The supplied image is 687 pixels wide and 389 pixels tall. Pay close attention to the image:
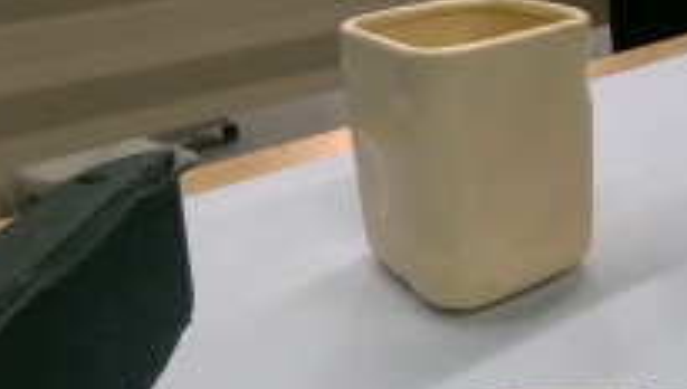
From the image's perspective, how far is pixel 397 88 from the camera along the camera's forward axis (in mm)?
256

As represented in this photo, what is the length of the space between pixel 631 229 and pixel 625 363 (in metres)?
0.10

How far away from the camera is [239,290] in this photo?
0.33m

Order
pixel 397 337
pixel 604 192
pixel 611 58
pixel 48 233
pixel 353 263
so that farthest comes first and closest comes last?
1. pixel 611 58
2. pixel 604 192
3. pixel 353 263
4. pixel 397 337
5. pixel 48 233

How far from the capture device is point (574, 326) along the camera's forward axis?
10.62 inches

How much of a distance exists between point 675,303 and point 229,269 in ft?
0.64

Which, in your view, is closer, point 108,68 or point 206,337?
point 206,337

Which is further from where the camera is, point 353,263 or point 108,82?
point 108,82

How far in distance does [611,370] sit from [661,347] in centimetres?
2.3

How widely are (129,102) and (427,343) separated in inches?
50.59

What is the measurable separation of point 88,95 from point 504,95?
1.30 m

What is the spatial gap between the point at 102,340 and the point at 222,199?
353 millimetres

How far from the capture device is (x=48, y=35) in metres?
1.36

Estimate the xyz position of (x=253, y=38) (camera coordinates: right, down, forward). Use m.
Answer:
(-0.180, -0.320, 1.504)

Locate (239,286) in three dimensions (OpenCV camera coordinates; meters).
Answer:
(-0.044, 0.040, 0.336)

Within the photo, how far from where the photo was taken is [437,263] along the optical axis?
0.28 meters

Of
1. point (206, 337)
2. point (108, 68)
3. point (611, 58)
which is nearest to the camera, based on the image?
point (206, 337)

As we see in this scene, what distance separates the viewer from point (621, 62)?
0.62m

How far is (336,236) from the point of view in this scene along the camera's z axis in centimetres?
36.6

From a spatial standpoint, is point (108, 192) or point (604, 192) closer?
point (108, 192)

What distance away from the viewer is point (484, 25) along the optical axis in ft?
1.04

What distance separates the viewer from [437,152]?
0.25 meters

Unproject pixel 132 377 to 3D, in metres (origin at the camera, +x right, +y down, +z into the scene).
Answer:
(-0.022, 0.019, 0.082)
